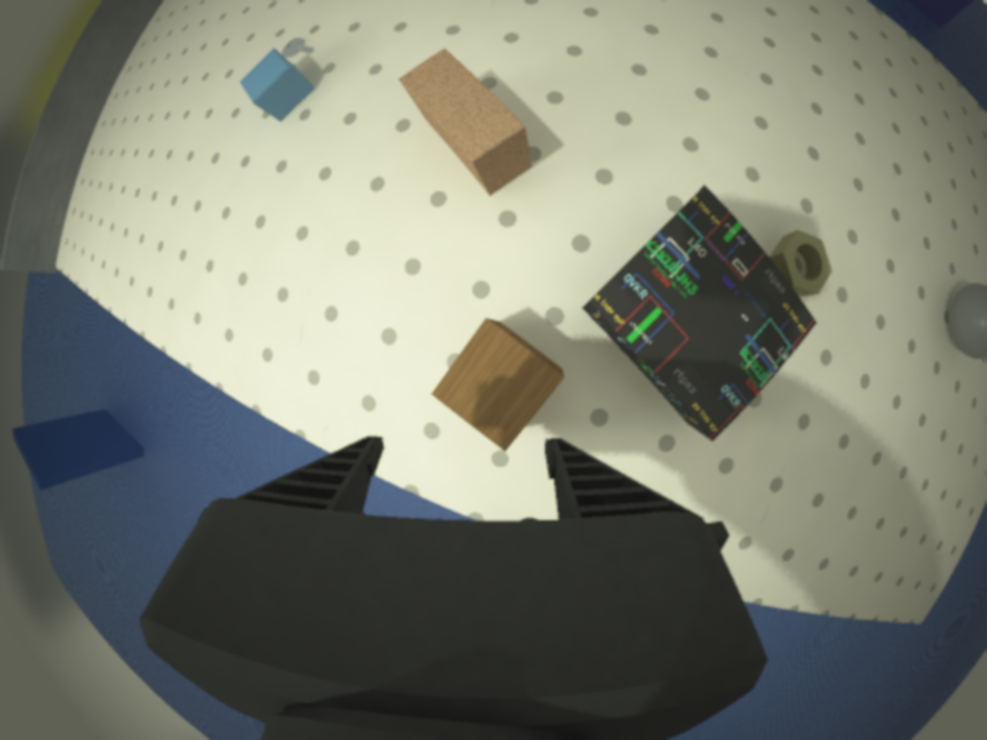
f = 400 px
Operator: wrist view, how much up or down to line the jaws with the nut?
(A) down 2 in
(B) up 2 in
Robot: (B)
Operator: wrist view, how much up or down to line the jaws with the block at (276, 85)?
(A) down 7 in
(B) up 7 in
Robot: (B)
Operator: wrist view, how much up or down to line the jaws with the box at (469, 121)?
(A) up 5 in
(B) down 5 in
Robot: (A)
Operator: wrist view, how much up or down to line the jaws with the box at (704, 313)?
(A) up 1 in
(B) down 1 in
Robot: (A)
